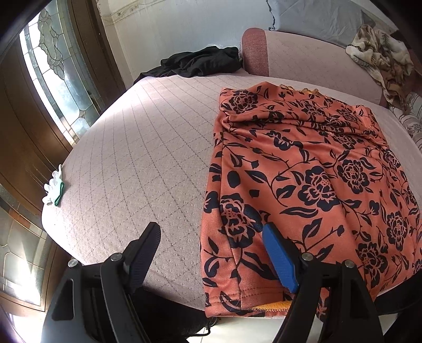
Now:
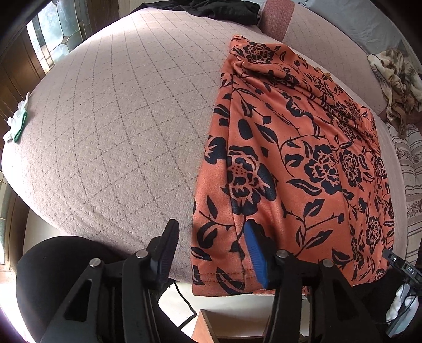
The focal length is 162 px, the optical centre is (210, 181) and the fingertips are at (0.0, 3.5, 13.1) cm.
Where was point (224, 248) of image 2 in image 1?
[226, 276]
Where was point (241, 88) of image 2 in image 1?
[230, 143]
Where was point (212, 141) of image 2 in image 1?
[207, 195]
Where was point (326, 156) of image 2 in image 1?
[318, 177]
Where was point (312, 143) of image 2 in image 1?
[302, 169]
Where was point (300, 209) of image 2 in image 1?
[297, 233]
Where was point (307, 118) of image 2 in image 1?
[295, 148]
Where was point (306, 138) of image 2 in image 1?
[295, 167]
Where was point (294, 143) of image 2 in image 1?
[283, 176]
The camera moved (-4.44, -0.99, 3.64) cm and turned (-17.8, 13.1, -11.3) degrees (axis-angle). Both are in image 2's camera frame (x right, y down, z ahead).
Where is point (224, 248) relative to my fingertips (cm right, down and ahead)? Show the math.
In image 1: (226, 276)
Lens distortion: significant, but it mostly cancels in the depth
Without the rotation = (226, 276) rotated by (17.8, -13.1, 11.3) degrees = (177, 216)
Shift in x = 177 − 224 = -47 px
Pixels from centre = 177 − 210 = -33 px
Depth = (focal length × move right − pixels from centre × move ahead) / shift = (162 × (-4.44) − (-33) × 3.64) / (-47) = (-719.28 − (-120.12)) / (-47) = -599.16 / (-47) = 12.7 cm
Right of the camera ≈ 1.2 cm
Down from the camera ≈ 5.6 cm
Offset = (right, down, depth) − fingertips = (1.2, 5.6, 12.7) − (0.0, 3.5, 13.1) = (1.2, 2.1, -0.4) cm
Is that point where the fingertips would close? no
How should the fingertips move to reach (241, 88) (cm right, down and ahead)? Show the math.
In image 1: (230, 143)
Lens distortion: too large to triangulate
Depth ≈ 18.2 cm
Right of the camera ≈ 4.0 cm
Down from the camera ≈ -12.0 cm
Offset = (right, down, depth) − fingertips = (4.0, -12.0, 18.2) − (0.0, 3.5, 13.1) = (4.0, -15.5, 5.1) cm
Is that point where the fingertips would close? no
